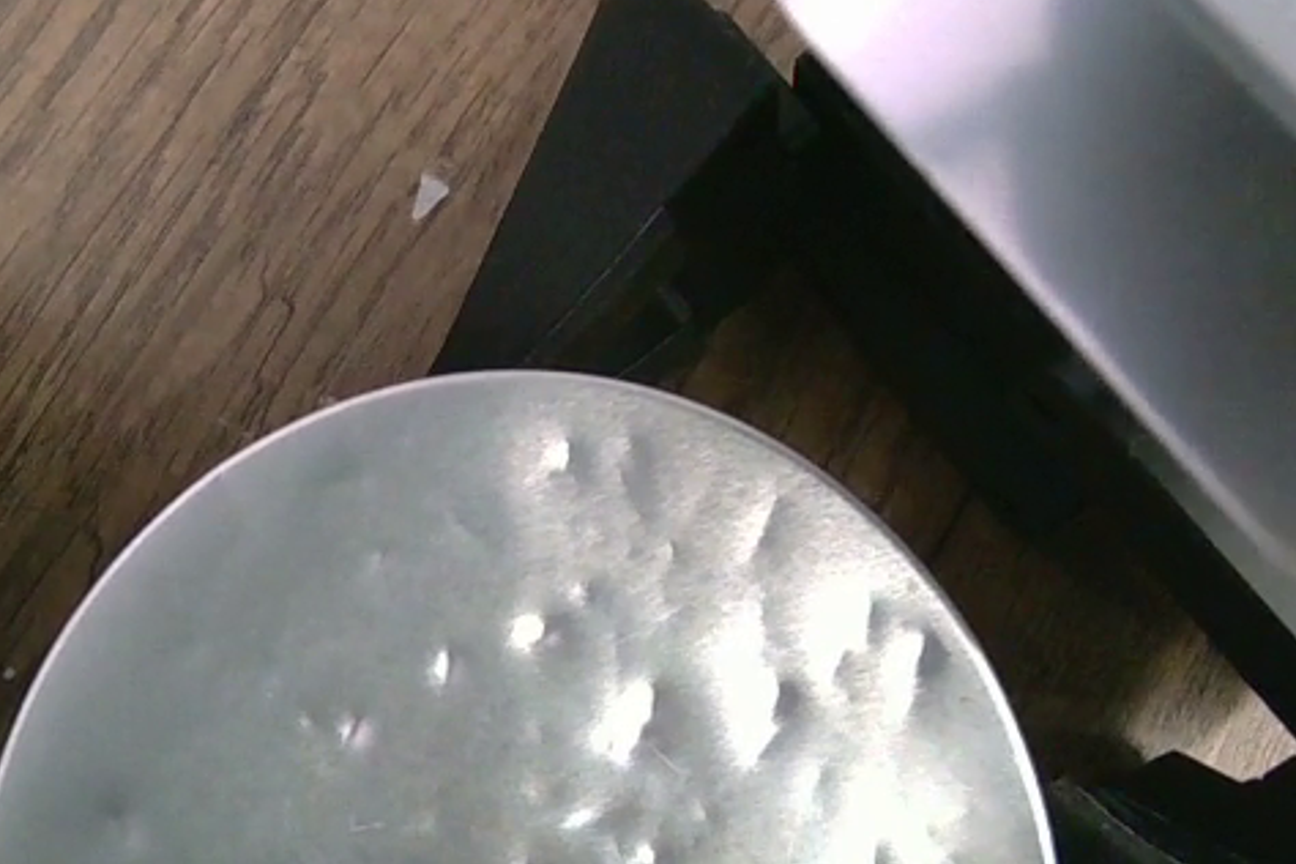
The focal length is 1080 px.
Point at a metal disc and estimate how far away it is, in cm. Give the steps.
Pixel: (518, 753)
Opposite edges: (9, 743), (1021, 743)
Span in pixels = 1021 - 9 = 1012 px
Actual span: about 7.8 cm
Depth = focal length * actual span / span in pixels = 1080 * 7.8 / 1012 = 8.3 cm
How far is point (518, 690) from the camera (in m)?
0.083
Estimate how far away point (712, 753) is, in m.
0.082
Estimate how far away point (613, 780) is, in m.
0.081
